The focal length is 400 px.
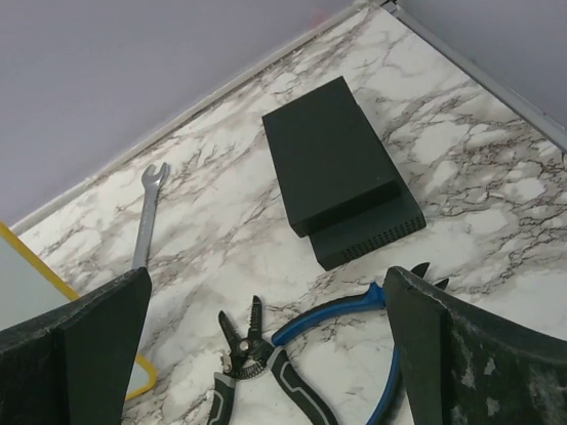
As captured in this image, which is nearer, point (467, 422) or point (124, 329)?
point (467, 422)

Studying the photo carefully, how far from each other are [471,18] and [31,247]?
67.5 centimetres

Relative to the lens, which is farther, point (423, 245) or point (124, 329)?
point (423, 245)

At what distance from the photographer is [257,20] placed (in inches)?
22.90

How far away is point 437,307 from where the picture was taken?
10.3cm

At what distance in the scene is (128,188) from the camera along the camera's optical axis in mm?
586

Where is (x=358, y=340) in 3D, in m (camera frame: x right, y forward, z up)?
(0.062, 0.330, -0.106)

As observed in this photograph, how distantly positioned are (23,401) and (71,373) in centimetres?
1.8

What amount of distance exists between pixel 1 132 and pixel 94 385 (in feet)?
1.985

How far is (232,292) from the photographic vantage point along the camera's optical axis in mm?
409

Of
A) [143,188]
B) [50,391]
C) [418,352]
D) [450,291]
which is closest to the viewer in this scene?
[50,391]

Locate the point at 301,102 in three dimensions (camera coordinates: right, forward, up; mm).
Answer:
(20, 438, 118)

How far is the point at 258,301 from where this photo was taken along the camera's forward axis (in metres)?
0.384

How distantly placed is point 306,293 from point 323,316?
39 millimetres

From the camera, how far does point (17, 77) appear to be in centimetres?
52.6

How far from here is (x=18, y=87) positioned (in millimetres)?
536

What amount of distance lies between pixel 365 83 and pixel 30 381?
18.77 inches

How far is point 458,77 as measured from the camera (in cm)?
43.3

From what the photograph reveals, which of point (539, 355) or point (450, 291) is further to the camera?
point (450, 291)

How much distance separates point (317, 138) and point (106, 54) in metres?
0.339

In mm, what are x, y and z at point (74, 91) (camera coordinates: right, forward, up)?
(-294, 564, 170)

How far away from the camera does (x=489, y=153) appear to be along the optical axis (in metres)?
0.370

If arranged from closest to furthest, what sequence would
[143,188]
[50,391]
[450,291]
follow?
[50,391]
[450,291]
[143,188]
